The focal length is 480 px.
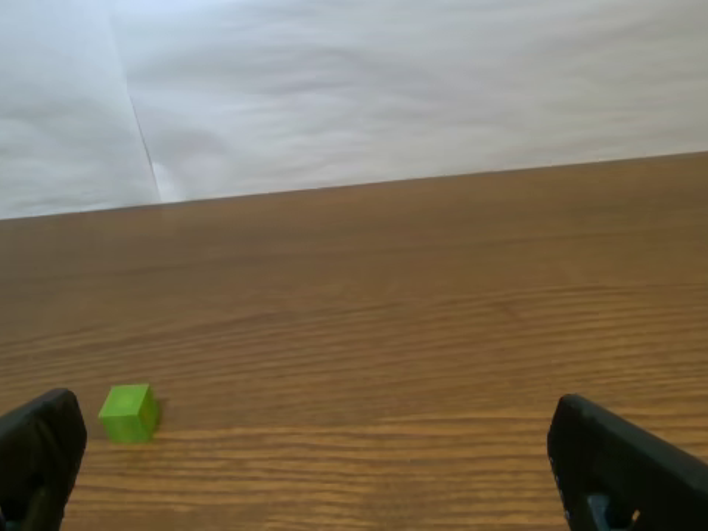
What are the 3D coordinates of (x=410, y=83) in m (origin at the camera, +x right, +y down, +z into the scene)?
(0.066, -0.216, 0.582)

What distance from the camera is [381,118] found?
603 millimetres

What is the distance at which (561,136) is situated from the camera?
2.067 ft

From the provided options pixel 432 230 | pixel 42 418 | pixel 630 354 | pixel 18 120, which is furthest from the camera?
pixel 18 120

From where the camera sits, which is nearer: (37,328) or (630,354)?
(630,354)

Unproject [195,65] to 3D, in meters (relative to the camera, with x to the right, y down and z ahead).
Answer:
(-0.187, -0.235, 0.555)

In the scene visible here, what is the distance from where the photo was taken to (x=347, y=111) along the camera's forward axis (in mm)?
595

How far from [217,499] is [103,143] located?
1.641ft

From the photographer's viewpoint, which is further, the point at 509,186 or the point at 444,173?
the point at 444,173

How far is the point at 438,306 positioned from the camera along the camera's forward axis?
1.357 ft

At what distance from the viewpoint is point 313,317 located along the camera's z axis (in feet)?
1.35

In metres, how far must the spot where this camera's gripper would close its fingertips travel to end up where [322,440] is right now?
0.22

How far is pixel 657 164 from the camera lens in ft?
2.05

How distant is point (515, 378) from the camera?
338mm

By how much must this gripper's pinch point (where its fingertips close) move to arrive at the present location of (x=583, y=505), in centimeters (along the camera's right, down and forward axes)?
(5.0, 1.2, -0.8)

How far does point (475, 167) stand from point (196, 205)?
1.214ft

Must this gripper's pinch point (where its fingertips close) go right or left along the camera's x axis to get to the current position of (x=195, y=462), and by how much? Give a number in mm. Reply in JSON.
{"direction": "left", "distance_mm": 91}

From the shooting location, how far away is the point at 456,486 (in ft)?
0.89

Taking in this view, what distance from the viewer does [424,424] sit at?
309mm

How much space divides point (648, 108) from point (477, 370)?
466mm

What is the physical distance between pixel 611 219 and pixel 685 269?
3.94 inches

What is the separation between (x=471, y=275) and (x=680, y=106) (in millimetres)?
391

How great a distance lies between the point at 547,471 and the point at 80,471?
0.924 feet

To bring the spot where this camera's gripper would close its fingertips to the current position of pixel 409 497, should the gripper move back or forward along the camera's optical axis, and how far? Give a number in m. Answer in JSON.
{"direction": "forward", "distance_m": 0.168}

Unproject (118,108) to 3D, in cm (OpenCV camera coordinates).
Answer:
(-29.1, -19.4, 57.4)

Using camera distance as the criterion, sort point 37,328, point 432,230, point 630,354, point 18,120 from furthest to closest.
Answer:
point 18,120, point 432,230, point 37,328, point 630,354

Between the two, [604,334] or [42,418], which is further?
[604,334]
